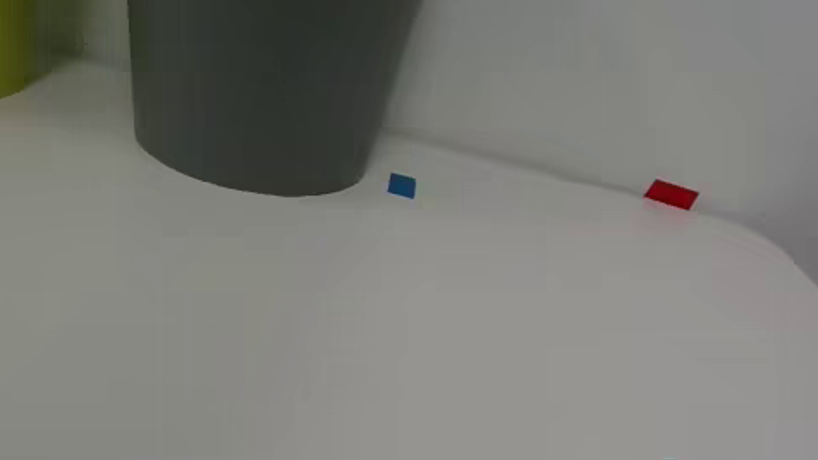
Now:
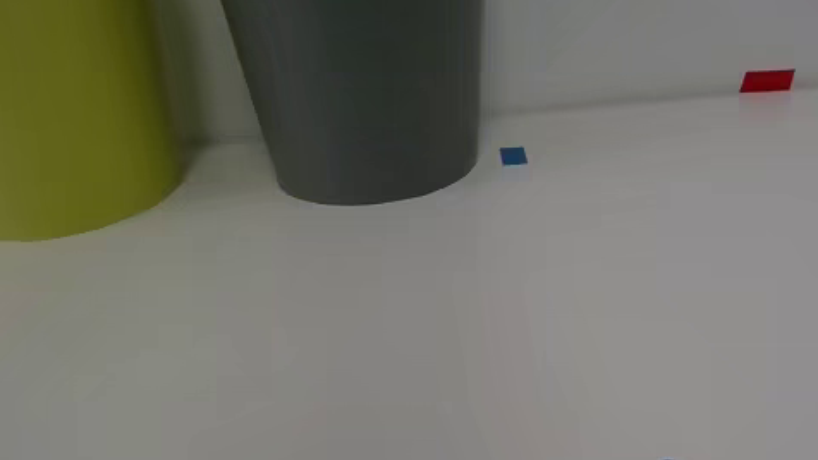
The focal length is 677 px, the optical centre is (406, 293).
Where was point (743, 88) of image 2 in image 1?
[648, 193]
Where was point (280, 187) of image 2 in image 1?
[136, 136]
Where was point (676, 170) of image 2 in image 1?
[558, 256]
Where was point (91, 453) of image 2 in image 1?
out of view
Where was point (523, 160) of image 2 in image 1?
[411, 194]
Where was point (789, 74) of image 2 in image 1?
[692, 195]
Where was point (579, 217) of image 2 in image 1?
[445, 275]
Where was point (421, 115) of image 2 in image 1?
[313, 110]
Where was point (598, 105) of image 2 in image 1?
[508, 162]
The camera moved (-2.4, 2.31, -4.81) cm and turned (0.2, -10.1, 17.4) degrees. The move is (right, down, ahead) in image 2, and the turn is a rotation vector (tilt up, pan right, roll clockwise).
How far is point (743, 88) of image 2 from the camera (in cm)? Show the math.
Match in image 1: (648, 193)
Lens distortion: small
Without the rotation = (648, 193) rotated by (-0.2, 10.1, -17.4) degrees = (745, 96)
Parallax in y = 96 − 88 = 8 px, too small to triangulate
Depth ≈ 60.5 cm
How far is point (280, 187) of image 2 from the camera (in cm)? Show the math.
Match in image 1: (136, 136)
Lens distortion: small
Without the rotation = (136, 136) rotated by (-0.2, 10.1, -17.4) degrees = (233, 213)
Parallax in x = 233 − 280 = -47 px
Pixels from centre = 233 − 406 = -173 px
Depth = (focal length × move right − pixels from centre × move ahead) ÷ parallax = (677 × (-2.4) − (-173) × (-4.81)) ÷ (-47) = (-1624.8 − 832.13) ÷ (-47) = -2456.93 ÷ (-47) = 52.3 cm
